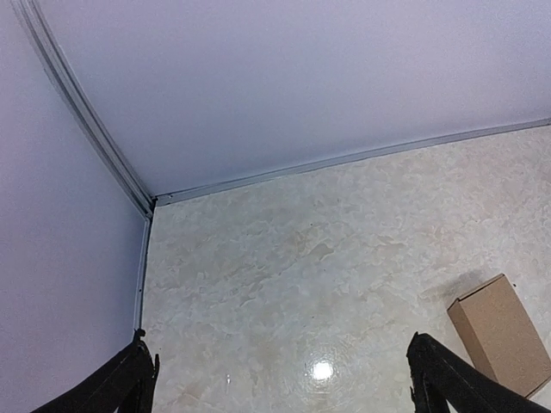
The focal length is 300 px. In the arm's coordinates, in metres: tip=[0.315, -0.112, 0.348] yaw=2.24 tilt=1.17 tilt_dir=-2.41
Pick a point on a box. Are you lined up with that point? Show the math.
Box: pixel (498, 335)
Spot straight below the gripper: (319, 405)
Error right in the picture ≈ 0.250 m
Error up in the picture ≈ 0.042 m
Picture right, in the arm's axes = (cos(yaw), sin(yaw)) = (cos(2.24), sin(2.24)) = (-0.620, 0.784)
Picture up, in the arm's axes = (-sin(yaw), cos(yaw)) = (-0.784, -0.620)
Move = error right · picture right + error up · picture up = 0.250 · (-0.620, 0.784) + 0.042 · (-0.784, -0.620) = (-0.188, 0.170) m
Target = tip + move = (0.315, -0.112) + (-0.188, 0.170) = (0.127, 0.058) m
Length of the move = √((-0.188)² + 0.170²) = 0.253 m
Lined up (within 0.02 m)? 0.253 ≥ 0.02, so no
